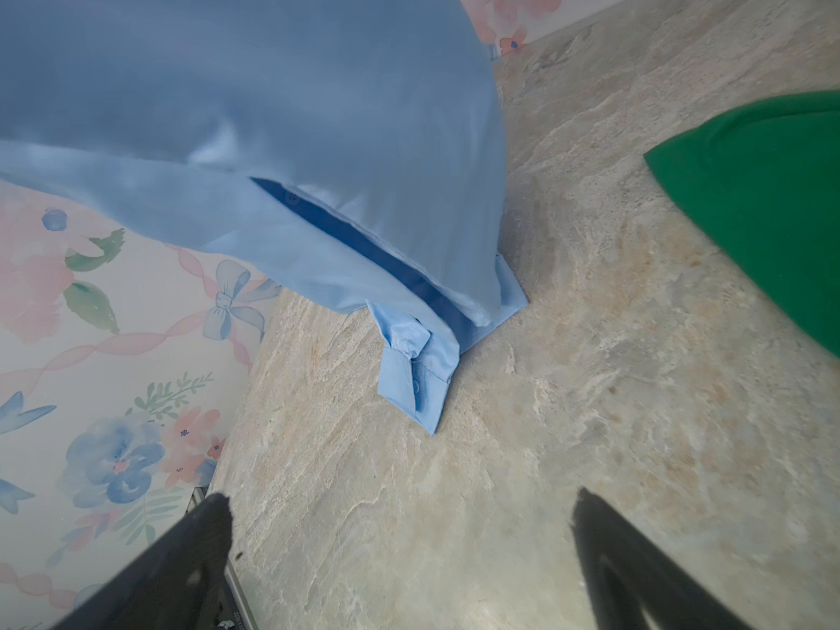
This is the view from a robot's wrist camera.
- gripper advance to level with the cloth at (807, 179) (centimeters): 14.6
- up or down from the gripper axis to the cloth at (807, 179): up
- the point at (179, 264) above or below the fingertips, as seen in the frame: above
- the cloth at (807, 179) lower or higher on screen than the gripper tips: higher
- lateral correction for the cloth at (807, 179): right
